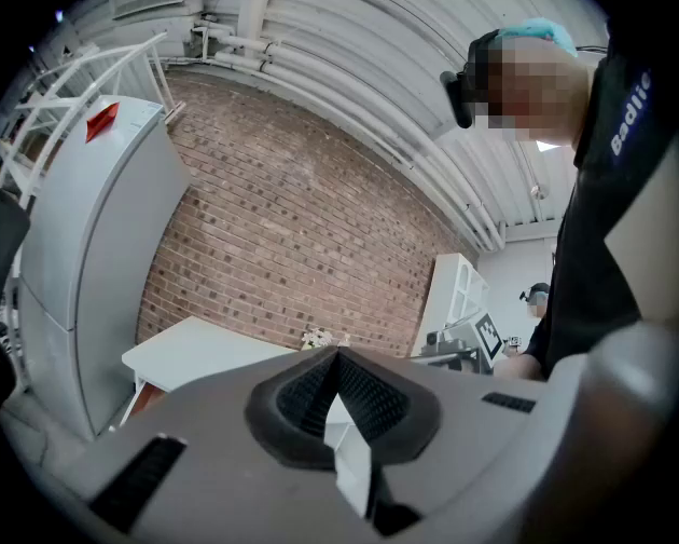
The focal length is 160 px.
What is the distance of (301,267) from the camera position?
1044mm

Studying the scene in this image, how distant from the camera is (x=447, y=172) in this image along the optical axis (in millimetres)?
1294

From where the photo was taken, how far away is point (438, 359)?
155 mm

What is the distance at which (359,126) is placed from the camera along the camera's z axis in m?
1.068

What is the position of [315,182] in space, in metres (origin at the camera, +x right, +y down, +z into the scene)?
(-0.175, -0.646, 1.082)

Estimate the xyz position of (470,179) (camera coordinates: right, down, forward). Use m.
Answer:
(1.512, -1.058, 1.421)

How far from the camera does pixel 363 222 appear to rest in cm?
125.4

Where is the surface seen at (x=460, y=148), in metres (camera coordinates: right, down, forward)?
(1.205, -1.220, 1.148)

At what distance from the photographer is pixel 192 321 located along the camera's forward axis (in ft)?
2.294

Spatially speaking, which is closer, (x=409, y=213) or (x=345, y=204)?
(x=345, y=204)

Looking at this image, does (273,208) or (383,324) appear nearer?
(273,208)

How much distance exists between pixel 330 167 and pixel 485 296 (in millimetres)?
2397

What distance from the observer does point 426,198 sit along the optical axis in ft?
5.347

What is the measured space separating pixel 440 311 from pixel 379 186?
127.4cm

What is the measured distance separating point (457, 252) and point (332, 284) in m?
1.857

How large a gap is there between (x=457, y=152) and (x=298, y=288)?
1.978 meters

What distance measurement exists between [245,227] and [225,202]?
0.208 meters

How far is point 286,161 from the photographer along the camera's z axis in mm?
988

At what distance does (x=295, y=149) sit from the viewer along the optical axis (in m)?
1.014

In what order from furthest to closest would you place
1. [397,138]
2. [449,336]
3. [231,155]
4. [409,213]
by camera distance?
[409,213]
[397,138]
[231,155]
[449,336]

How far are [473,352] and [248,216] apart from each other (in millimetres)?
1134

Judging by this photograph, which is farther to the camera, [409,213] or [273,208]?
[409,213]

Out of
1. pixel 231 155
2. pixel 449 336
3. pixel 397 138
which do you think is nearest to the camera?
pixel 449 336
